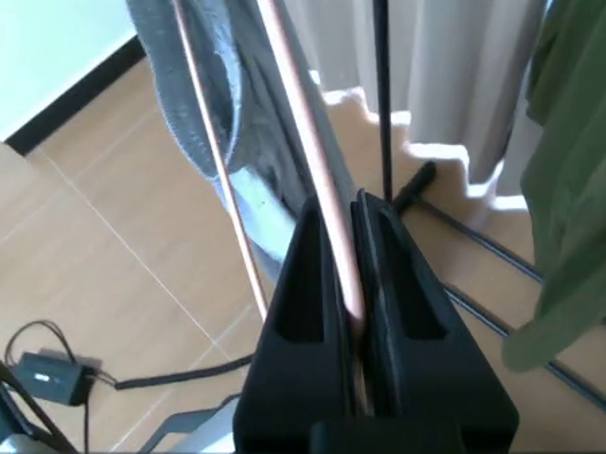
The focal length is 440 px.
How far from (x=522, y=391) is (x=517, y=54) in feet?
2.210

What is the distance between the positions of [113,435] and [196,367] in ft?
0.836

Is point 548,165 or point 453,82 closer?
point 548,165

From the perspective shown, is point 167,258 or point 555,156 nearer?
point 555,156

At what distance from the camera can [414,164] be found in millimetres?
1148

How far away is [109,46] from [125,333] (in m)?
1.111

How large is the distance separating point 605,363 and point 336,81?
0.936 m

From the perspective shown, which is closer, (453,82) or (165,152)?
(453,82)

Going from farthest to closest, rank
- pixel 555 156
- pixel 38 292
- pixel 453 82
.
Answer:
1. pixel 38 292
2. pixel 453 82
3. pixel 555 156

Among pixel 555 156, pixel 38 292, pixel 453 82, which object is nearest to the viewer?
pixel 555 156

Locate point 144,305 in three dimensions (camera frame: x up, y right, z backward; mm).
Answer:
(-207, -415, -1151)

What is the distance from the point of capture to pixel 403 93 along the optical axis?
1.032m

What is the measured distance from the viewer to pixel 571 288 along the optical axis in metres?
0.426

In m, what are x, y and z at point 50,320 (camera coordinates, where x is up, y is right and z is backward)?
(-0.256, -0.691, -1.201)

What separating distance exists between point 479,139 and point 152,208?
897 millimetres

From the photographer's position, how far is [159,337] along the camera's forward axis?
1104 mm

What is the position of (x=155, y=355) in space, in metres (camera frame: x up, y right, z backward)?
(-0.319, -0.367, -1.089)

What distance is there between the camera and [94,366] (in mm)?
1117

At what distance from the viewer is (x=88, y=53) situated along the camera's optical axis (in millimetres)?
1596

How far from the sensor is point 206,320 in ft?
3.585

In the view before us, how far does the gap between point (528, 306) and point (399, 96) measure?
575 mm

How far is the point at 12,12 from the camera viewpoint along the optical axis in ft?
4.494

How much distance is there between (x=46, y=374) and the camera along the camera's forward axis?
3.511ft
